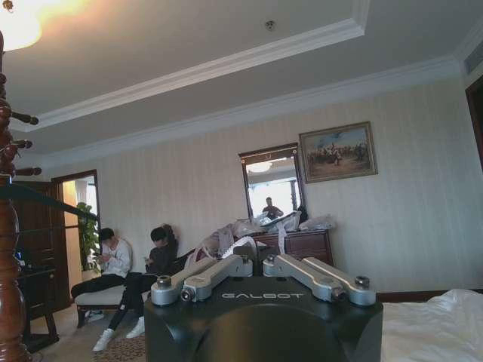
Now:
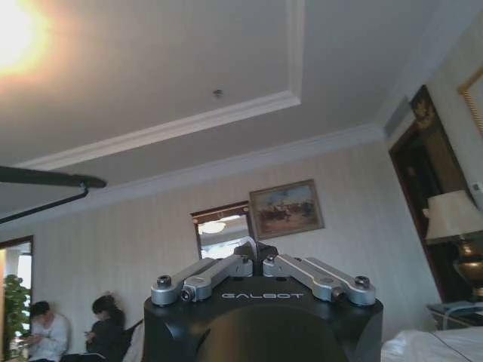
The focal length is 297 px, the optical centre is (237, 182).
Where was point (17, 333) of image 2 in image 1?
[91, 250]
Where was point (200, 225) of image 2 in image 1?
[248, 165]
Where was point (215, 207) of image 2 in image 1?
[263, 148]
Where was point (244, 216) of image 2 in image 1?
[292, 158]
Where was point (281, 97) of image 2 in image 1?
[342, 27]
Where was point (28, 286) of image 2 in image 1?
[95, 213]
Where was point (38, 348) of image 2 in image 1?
[108, 264]
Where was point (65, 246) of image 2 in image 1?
[123, 181]
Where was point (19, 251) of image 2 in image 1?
[86, 182]
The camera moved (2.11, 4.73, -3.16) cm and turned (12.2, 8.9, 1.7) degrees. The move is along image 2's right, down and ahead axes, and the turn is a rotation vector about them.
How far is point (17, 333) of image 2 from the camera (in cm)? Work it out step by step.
Match in image 1: (91, 250)
Lens distortion: small
With the camera's turn undone = (91, 250) rotated by (-12.2, -8.9, -1.7) degrees = (16, 338)
Shift in y = 338 - 333 = 5 px, too small to triangulate
Estimated depth ≈ 479.4 cm
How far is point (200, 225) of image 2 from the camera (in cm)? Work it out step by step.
Match in image 1: (248, 165)
Lens distortion: small
With the camera's turn undone = (248, 165) rotated by (-12.2, -8.9, -1.7) degrees = (202, 229)
Shift in y = 229 - 225 = 4 px, too small to triangulate
Estimated depth ≈ 370.7 cm
